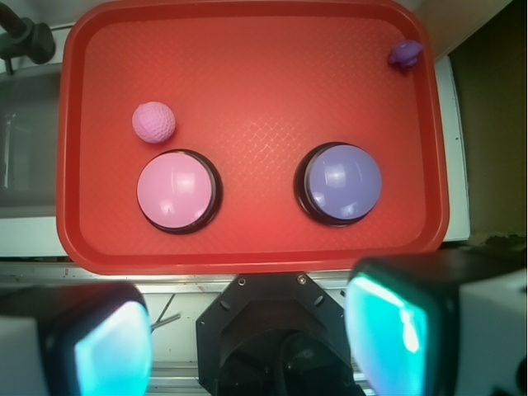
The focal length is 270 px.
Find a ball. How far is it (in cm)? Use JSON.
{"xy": [153, 122], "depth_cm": 25.7}
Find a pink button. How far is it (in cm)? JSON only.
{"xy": [173, 190], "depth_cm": 25.1}
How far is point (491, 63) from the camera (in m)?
0.244
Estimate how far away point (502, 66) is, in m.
0.231
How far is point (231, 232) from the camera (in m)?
0.282
